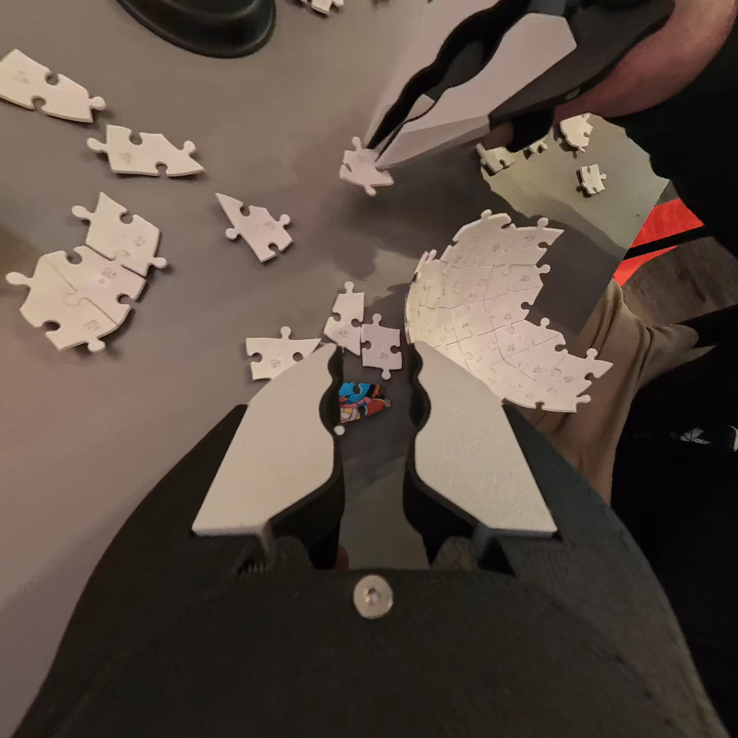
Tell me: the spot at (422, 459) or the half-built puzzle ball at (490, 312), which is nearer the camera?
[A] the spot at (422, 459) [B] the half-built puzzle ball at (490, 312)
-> A
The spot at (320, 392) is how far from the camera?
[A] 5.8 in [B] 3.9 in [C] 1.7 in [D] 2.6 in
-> B
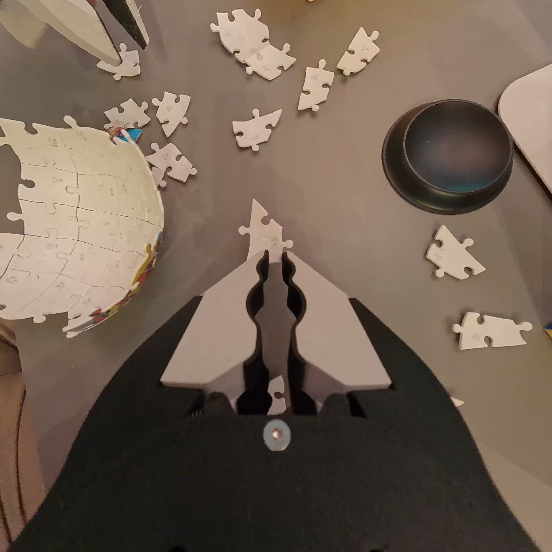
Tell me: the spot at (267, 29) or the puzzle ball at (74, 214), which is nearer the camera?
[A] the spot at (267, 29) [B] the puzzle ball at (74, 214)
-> B
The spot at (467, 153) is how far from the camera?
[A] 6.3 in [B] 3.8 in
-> A
